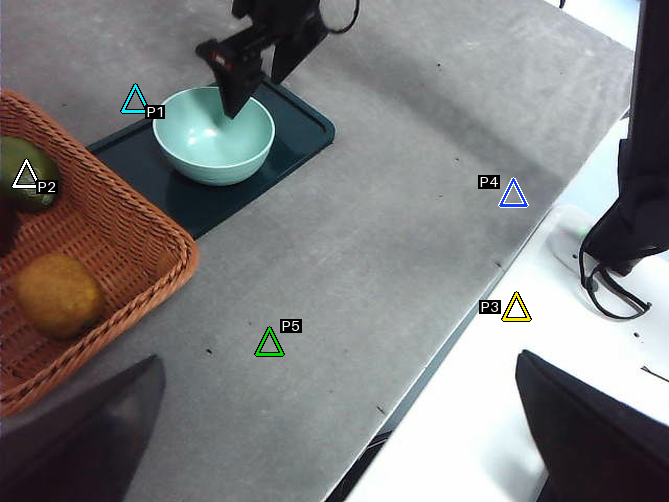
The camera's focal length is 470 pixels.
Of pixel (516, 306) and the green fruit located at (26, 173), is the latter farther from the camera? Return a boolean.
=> false
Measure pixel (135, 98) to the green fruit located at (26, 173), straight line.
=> That's roughly 198mm.
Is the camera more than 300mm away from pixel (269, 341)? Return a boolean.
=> true
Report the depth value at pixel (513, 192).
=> Looks like 599mm.
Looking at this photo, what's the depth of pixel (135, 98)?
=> 574mm or so.
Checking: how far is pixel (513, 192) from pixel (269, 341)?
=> Just about 364mm.
